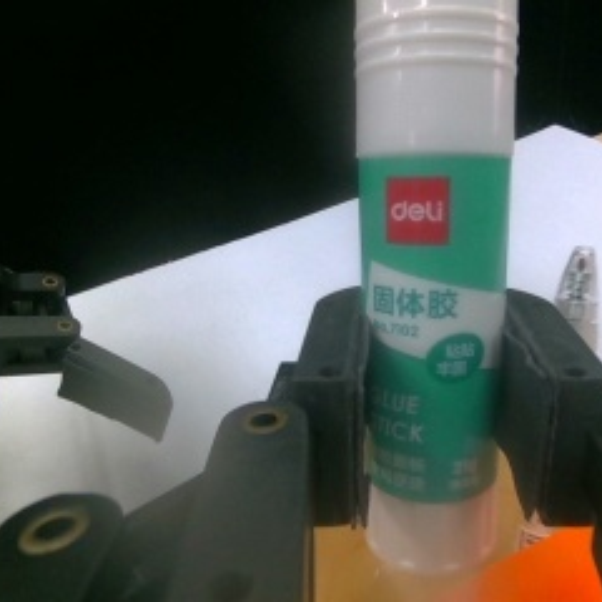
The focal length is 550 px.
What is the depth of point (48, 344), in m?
0.179
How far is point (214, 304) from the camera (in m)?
0.331
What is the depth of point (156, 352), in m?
0.304
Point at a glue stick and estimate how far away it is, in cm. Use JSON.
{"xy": [432, 43], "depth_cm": 7.8}
